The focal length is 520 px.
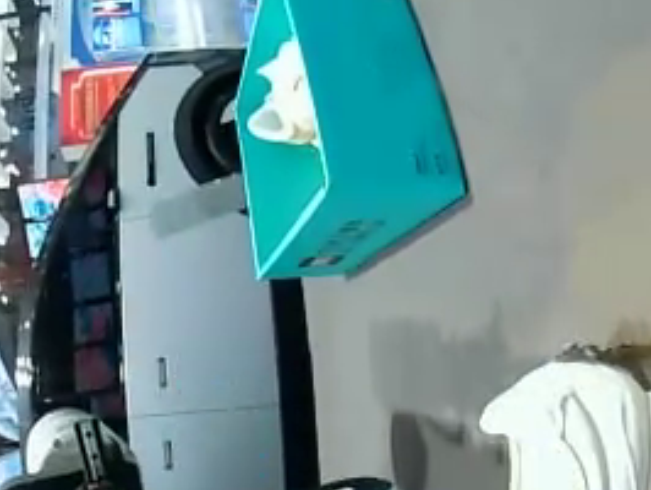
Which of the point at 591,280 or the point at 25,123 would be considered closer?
the point at 591,280

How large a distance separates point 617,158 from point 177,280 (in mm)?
2505

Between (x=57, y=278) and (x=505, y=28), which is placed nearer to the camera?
(x=505, y=28)

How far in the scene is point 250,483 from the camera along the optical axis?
96.24 inches

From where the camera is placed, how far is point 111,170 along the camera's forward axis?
107.02 inches

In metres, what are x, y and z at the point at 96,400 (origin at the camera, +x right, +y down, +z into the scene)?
(-1.213, 0.817, 2.489)

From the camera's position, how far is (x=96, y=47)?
21.070 feet

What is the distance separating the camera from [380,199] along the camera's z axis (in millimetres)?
470

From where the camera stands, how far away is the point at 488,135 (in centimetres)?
44.2

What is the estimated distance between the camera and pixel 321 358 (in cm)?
96.0

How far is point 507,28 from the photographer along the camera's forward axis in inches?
15.31

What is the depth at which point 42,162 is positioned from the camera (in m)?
6.464

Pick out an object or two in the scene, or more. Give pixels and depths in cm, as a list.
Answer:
- shoe (595, 471): 21.7 cm

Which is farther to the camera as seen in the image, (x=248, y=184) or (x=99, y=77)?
(x=99, y=77)

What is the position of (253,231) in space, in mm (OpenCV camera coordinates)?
(-108, -21, 779)

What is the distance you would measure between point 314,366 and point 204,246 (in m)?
1.830

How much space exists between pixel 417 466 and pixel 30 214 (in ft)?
22.464

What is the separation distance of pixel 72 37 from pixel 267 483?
6597 millimetres
